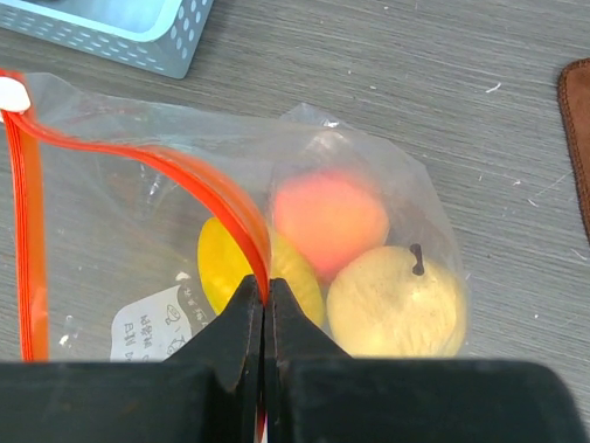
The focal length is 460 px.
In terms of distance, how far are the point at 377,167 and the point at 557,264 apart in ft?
0.477

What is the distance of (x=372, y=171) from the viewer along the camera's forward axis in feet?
1.122

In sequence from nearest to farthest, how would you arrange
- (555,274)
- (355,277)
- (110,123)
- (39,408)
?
(39,408) → (355,277) → (555,274) → (110,123)

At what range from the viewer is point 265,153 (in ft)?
1.134

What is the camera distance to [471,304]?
13.19 inches

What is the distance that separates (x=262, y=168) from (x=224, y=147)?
0.035 m

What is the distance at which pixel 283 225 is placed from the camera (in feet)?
0.964

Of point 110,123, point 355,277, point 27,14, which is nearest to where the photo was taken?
point 355,277

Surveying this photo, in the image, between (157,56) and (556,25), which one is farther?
(556,25)

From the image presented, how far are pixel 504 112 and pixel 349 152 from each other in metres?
0.118

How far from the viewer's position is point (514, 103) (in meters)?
0.349

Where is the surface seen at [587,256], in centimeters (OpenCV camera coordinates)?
(20.8, 2.5, 33.5)

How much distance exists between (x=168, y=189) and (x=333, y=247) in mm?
146

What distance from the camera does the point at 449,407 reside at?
1.30 inches

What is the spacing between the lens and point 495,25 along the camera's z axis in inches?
13.99

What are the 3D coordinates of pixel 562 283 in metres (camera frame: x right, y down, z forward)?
(0.191, 0.044, 0.334)

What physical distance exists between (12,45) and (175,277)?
24.3cm

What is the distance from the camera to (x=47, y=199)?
358mm

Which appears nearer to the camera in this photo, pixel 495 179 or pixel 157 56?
pixel 157 56

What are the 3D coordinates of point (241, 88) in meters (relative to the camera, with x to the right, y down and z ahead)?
(-0.042, -0.104, 0.360)

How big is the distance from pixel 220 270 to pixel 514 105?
249mm

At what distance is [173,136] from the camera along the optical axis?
355 millimetres

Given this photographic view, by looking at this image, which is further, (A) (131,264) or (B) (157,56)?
(A) (131,264)
